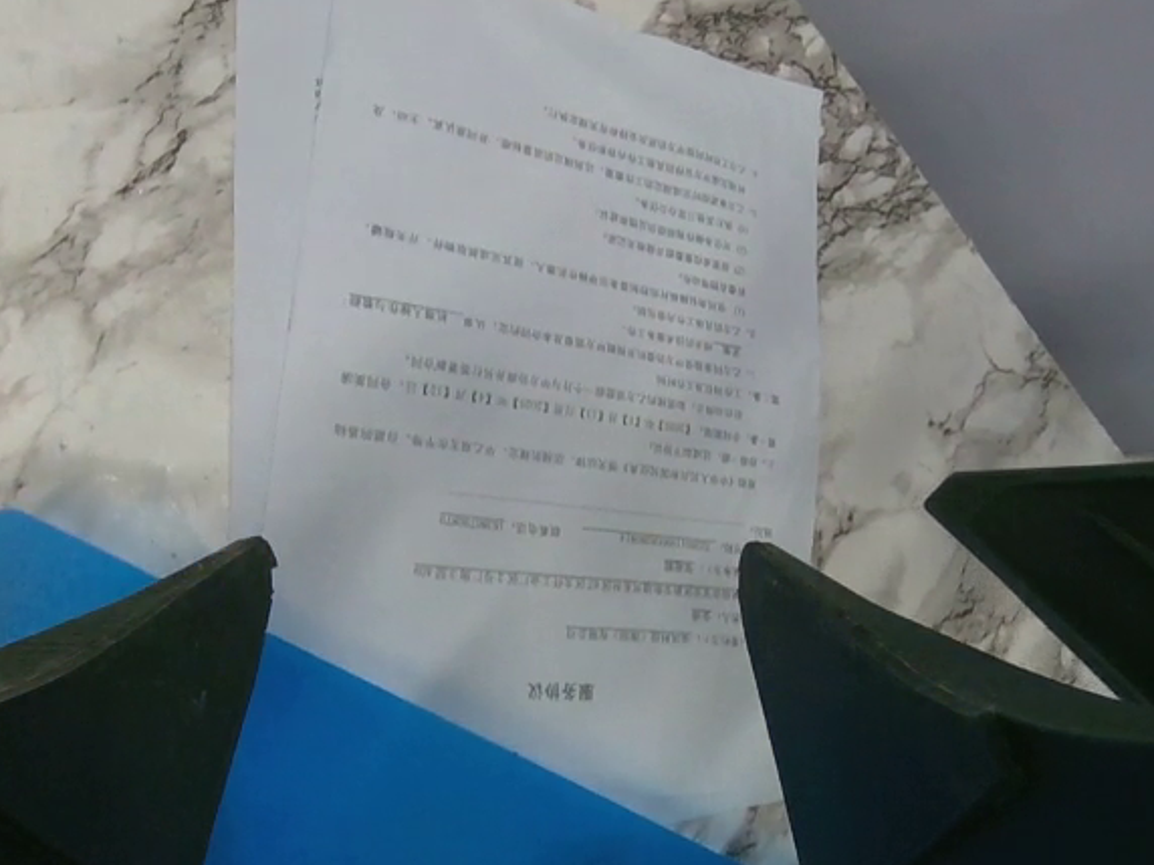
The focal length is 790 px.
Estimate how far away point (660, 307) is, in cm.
30.9
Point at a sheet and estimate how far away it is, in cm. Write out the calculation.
Location: (547, 408)
Edge pixels: (509, 746), (603, 20)
Span in pixels = sqrt((603 - 509)^2 + (746 - 20)^2) = 732 px
Physical span: about 27.9 cm
Distance = focal length * physical span / span in pixels = 790 * 27.9 / 732 = 30.1 cm
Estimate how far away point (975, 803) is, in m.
0.070
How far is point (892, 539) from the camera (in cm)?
34.0
